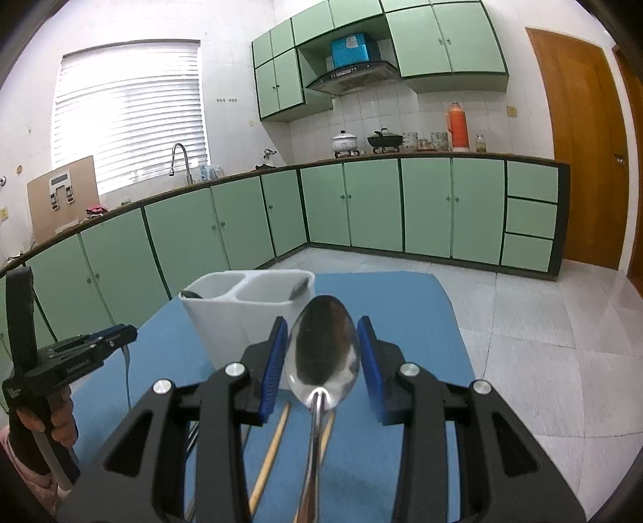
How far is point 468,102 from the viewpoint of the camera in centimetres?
141.6

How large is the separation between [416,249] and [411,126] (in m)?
1.100

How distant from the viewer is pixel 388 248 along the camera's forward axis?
1869mm

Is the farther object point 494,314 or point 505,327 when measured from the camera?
point 494,314

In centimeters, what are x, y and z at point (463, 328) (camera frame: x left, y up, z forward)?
(-66.6, -30.4, 100.6)

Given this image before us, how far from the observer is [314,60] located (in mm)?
1836

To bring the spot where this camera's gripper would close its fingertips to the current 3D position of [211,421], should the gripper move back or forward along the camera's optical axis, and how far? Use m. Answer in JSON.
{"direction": "back", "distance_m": 0.075}

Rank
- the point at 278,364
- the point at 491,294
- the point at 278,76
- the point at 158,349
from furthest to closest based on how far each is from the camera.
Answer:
the point at 278,76 → the point at 491,294 → the point at 158,349 → the point at 278,364

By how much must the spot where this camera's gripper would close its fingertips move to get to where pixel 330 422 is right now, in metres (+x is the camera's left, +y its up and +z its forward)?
(-0.006, -0.122, 0.081)

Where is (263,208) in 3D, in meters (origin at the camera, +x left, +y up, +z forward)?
(0.469, 0.438, 1.856)

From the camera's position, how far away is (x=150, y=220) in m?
1.188

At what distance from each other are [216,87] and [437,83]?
1967mm

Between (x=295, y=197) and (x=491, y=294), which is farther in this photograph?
(x=295, y=197)

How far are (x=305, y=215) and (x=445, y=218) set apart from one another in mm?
1256

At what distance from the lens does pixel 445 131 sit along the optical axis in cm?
165.3

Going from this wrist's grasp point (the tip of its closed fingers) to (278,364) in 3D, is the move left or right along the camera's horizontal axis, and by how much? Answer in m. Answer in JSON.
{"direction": "left", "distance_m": 0.021}

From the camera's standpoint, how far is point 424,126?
173.9cm

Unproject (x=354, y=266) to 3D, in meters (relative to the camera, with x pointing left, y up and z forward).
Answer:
(-0.229, -0.016, 1.808)

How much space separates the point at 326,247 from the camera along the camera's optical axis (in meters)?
2.275

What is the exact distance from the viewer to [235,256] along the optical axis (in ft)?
5.588

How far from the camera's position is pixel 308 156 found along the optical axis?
260.0cm

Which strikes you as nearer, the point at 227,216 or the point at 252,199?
the point at 227,216

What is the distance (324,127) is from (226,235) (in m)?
1.586

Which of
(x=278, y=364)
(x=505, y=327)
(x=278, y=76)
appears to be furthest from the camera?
(x=278, y=76)

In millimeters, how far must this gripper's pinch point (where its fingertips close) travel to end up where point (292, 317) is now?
94

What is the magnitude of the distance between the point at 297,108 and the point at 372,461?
99.12 inches

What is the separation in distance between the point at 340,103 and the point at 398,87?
625 mm
